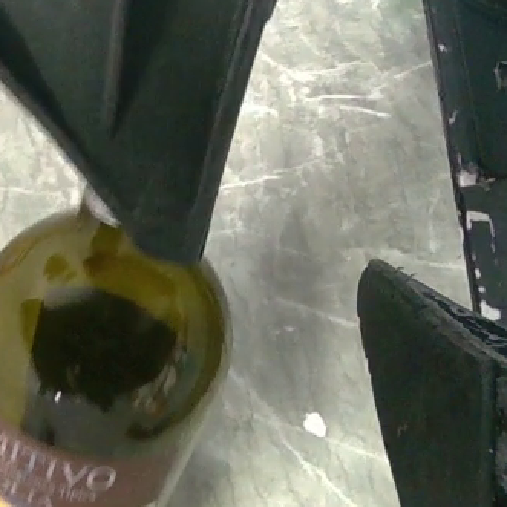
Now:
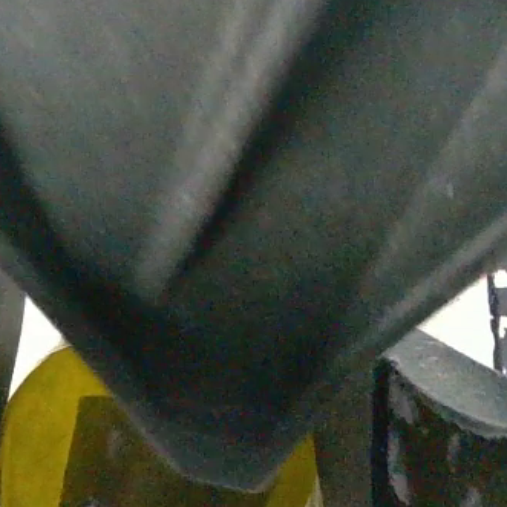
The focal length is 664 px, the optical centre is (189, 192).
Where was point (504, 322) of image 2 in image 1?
[470, 215]
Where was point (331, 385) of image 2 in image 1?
on the gripper
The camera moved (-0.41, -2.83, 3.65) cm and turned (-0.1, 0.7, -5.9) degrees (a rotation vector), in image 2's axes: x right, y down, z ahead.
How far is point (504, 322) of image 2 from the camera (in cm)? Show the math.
Match in image 1: (470, 215)
Lens distortion: small
Corrected for the turn = (470, 215) rotated by (0.1, -0.7, 5.9) degrees = (457, 242)
Shift in y = 242 - 322 = -80 px
Pixels from centre = 242 - 192 = 50 px
Depth = (focal length * move down - pixels from centre * move ahead) / shift = (664 * (-2.83) - 50 * 3.65) / (-80) = (-1879.12 - 182.5) / (-80) = -2061.62 / (-80) = 25.8 cm
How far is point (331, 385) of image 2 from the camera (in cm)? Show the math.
Match in image 1: it moves with the camera, so can't triangulate
Estimated depth: about 6.9 cm
